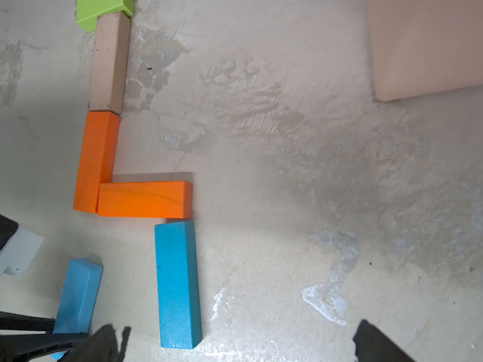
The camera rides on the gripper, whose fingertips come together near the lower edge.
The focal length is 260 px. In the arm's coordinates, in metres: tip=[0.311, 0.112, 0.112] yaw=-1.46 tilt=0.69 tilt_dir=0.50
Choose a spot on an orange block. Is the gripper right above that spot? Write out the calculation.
Orange block: pixel (103, 121)
Where the gripper would land: (277, 299)
Gap right in the image ≈ -0.158 m
Gap up in the image ≈ 0.143 m
Image right, in the arm's axes = (cos(yaw), sin(yaw)) = (cos(-1.46), sin(-1.46)) = (0.111, -0.994)
Image up, in the arm's axes = (-sin(yaw), cos(yaw)) = (0.994, 0.111)
Move = gap right × image right + gap up × image up = -0.158 × (0.111, -0.994) + 0.143 × (0.994, 0.111) = (0.125, 0.173) m
Target = tip + move = (0.311, 0.112) + (0.125, 0.173) = (0.436, 0.285) m
Length of the move = √(0.125² + 0.173²) = 0.213 m
Lined up (within 0.02 m)? 0.213 ≥ 0.02, so no
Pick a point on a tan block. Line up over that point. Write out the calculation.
Tan block: pixel (113, 24)
Where the gripper would land: (277, 299)
Gap right in the image ≈ -0.151 m
Gap up in the image ≈ 0.235 m
Image right, in the arm's axes = (cos(yaw), sin(yaw)) = (cos(-1.46), sin(-1.46)) = (0.111, -0.994)
Image up, in the arm's axes = (-sin(yaw), cos(yaw)) = (0.994, 0.111)
Move = gap right × image right + gap up × image up = -0.151 × (0.111, -0.994) + 0.235 × (0.994, 0.111) = (0.217, 0.176) m
Target = tip + move = (0.311, 0.112) + (0.217, 0.176) = (0.528, 0.288) m
Length of the move = √(0.217² + 0.176²) = 0.279 m
Lined up before moving (within 0.02 m)? 0.279 ≥ 0.02, so no
